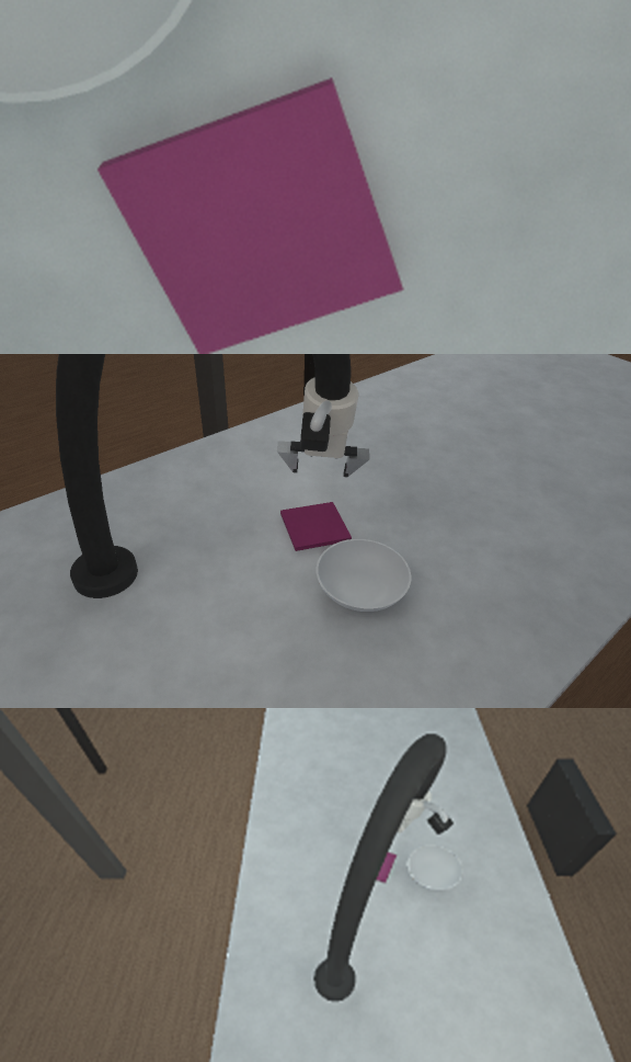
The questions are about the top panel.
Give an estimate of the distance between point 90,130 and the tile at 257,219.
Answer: 72 mm
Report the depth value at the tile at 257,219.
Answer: 258 mm
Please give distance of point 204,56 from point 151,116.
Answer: 30 mm
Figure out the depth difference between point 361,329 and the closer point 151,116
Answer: 42 mm
